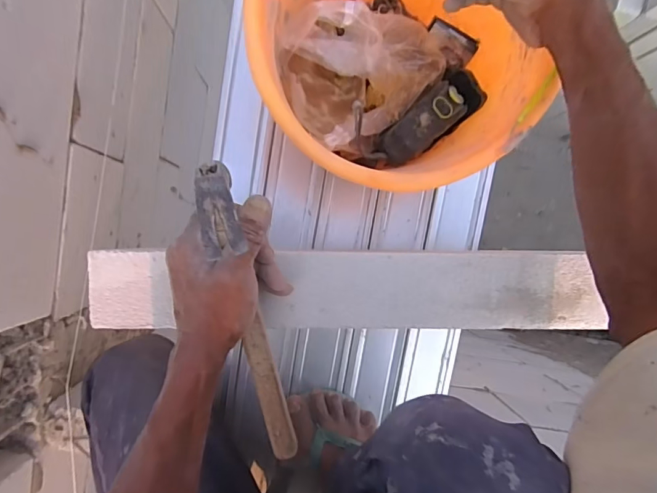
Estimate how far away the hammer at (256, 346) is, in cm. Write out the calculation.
Opposite edges: (204, 164), (281, 462)
Actual size across the line of sight ≈ 27.4 cm
Apparent size = √((281 − 204)² + (462 − 164)²) = 308 px
Focal length ≈ 430 px
Distance from the camera = focal length × actual size ÷ apparent size = 430 × 27.4 ÷ 308 = 38.3 cm
